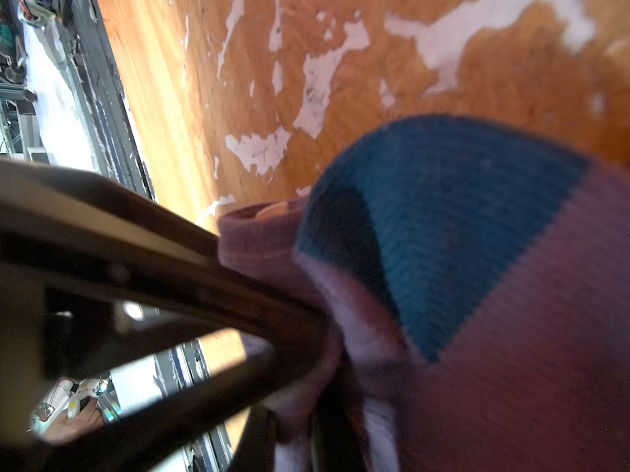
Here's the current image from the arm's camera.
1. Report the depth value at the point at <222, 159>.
0.118m.
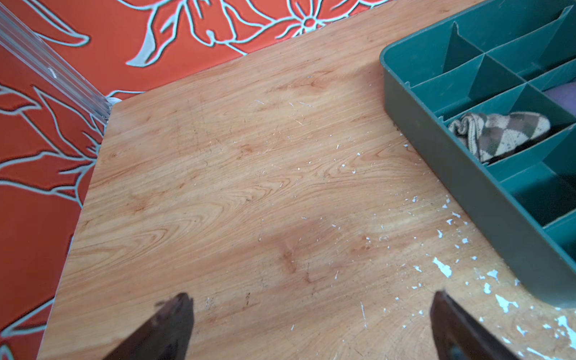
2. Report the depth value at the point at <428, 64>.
0.330m.
